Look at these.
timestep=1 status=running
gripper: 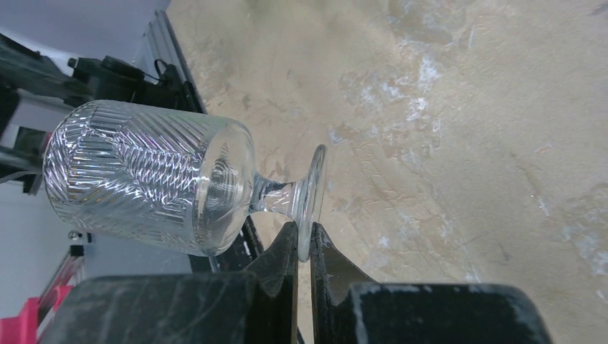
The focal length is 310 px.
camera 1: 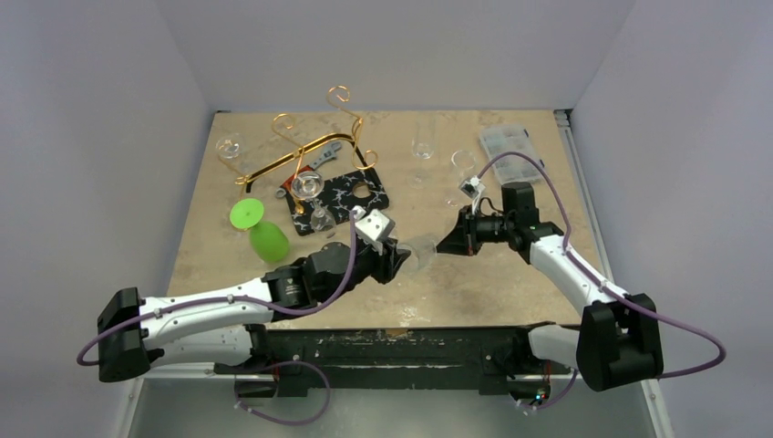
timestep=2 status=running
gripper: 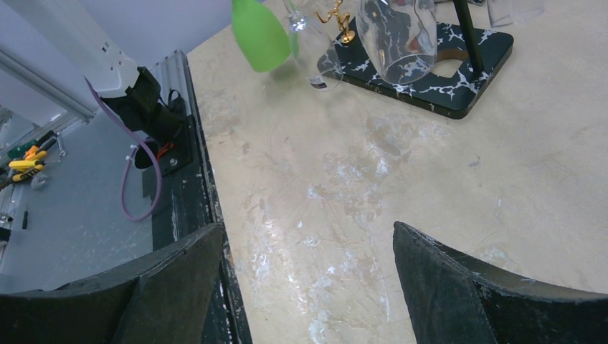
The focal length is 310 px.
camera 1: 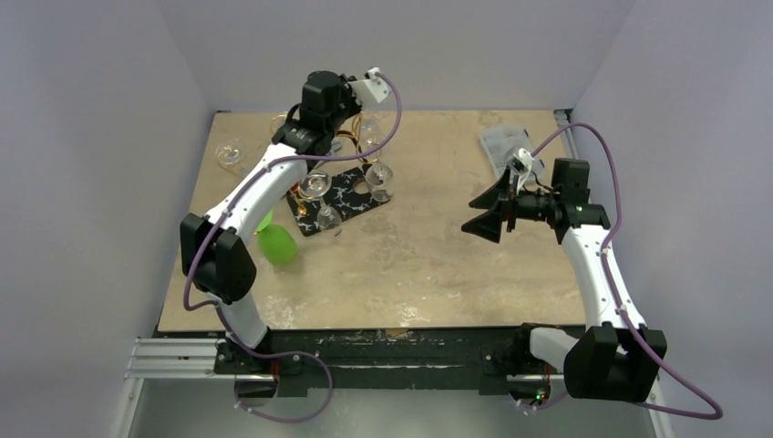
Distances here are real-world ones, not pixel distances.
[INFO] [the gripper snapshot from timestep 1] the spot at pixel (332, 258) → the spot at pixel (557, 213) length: 6.8in.
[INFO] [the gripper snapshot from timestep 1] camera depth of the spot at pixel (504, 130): 8.4in.
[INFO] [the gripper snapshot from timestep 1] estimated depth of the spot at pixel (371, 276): 10.2in.
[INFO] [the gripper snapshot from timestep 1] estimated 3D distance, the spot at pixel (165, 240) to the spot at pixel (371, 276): 7.0in.
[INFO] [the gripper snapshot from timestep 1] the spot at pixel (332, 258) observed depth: 3.8in.
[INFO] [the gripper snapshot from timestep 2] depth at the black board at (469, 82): 15.7in.
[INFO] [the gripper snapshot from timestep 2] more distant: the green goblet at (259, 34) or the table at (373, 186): The green goblet.
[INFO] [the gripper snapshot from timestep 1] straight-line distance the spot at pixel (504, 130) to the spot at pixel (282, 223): 8.6in.
